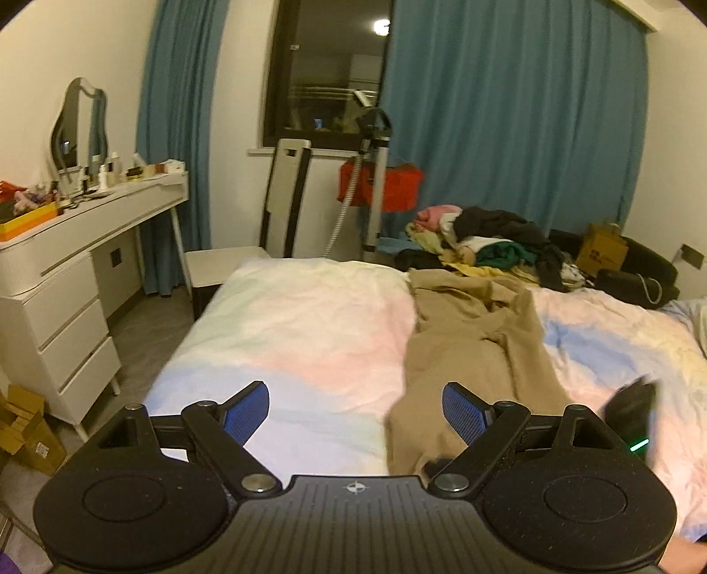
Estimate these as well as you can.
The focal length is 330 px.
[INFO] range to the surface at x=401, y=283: 0.72 m
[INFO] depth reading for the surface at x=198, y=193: 1.62 m
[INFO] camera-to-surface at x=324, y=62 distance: 1.49 m
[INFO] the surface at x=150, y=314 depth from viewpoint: 1.69 m
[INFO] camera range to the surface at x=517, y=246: 1.33 m
